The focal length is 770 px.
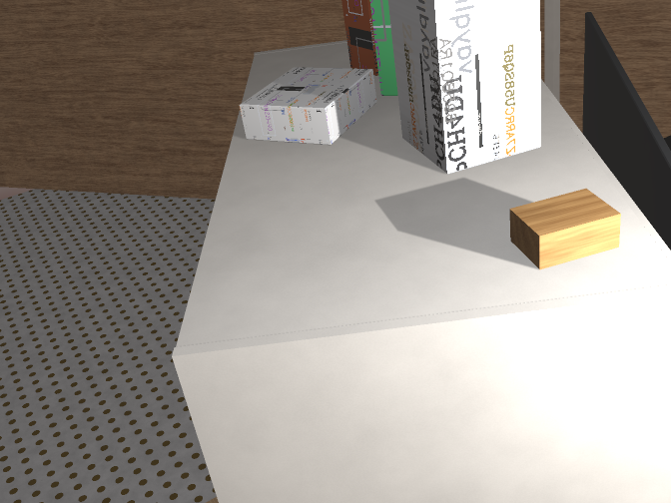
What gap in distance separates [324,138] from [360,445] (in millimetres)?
237

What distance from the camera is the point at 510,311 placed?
0.349m

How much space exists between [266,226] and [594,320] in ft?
0.645

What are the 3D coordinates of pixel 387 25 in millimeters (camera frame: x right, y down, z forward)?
(40, -171, 584)

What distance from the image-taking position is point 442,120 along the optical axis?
46.2 cm

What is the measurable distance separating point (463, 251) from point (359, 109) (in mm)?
214

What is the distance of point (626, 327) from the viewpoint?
0.353 meters

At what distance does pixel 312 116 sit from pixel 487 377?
0.248 m

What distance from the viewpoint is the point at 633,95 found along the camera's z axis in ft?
2.465

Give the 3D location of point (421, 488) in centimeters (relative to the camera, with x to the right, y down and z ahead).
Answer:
(4.6, 12.5, 40.5)

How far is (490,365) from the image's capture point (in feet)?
1.193

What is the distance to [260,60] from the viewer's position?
2.454 ft

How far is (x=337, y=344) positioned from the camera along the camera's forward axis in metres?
0.356

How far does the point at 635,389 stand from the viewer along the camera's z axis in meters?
0.373

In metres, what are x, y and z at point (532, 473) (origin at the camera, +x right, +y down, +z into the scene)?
(0.103, 0.117, 0.401)

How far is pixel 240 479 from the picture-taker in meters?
0.399

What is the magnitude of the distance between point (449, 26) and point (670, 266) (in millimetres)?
181
